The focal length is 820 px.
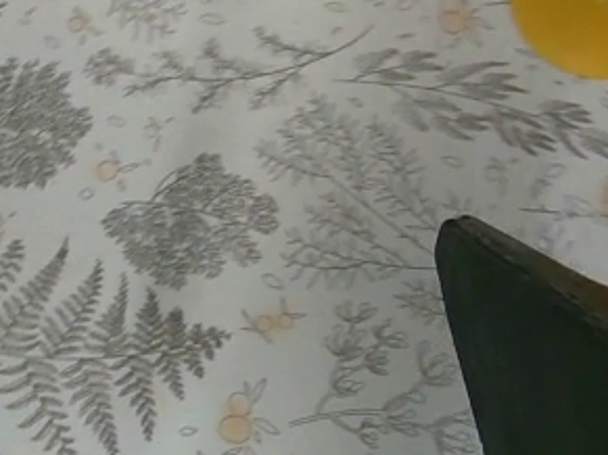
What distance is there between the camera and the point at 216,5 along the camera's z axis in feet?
1.189

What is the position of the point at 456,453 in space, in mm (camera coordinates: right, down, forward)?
(57, 86, 334)

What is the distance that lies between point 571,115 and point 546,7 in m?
0.048

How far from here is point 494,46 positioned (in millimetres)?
353

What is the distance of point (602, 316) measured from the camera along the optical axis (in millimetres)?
103

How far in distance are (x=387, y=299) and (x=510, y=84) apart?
10.4cm

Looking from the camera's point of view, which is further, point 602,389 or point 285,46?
point 285,46

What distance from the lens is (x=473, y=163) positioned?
347 mm

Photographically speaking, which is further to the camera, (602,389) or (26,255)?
(26,255)

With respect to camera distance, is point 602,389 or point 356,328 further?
point 356,328

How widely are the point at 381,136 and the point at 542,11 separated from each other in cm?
8.7

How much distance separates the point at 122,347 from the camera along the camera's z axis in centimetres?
34.6

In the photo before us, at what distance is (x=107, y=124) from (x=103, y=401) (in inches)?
4.72

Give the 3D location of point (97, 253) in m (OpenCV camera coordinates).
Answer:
(-0.090, 0.011, 0.352)

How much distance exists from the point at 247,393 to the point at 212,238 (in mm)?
65

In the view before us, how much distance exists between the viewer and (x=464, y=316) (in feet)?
0.473

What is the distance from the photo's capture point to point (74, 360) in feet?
1.138

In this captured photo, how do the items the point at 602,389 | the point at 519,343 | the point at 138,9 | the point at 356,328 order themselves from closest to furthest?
the point at 602,389 < the point at 519,343 < the point at 356,328 < the point at 138,9

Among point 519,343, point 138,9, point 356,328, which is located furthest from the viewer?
point 138,9

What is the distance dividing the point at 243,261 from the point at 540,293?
24.2 centimetres

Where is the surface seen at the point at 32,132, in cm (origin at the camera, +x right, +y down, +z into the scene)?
(-12.4, -4.3, 36.0)

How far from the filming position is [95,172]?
356 millimetres

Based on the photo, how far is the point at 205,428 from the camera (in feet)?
1.117
